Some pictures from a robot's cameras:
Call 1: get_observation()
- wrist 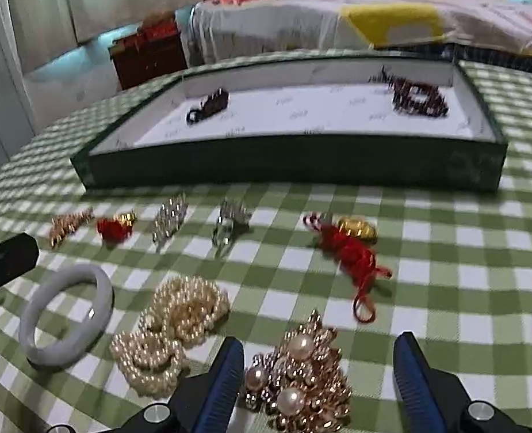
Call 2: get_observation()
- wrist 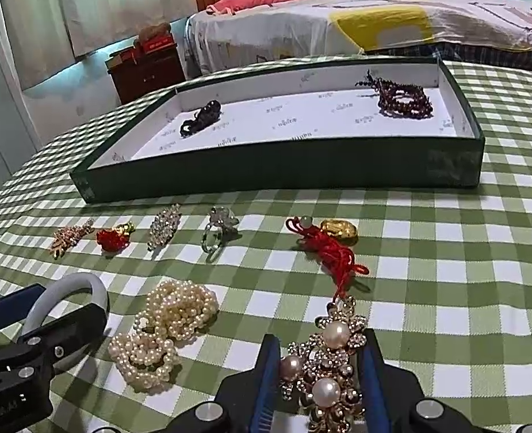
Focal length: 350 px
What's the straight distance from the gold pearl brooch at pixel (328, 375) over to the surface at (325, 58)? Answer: Estimated: 57.4 cm.
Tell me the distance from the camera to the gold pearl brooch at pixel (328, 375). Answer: The depth is 10.3 cm.
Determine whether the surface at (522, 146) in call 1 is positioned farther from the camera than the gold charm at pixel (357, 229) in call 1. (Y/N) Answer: Y
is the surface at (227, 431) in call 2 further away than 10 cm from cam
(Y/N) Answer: N
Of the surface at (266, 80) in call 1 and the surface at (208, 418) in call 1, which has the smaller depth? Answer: The surface at (208, 418) in call 1, it seems.
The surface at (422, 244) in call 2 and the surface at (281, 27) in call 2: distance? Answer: Straight line: 75.3 cm.
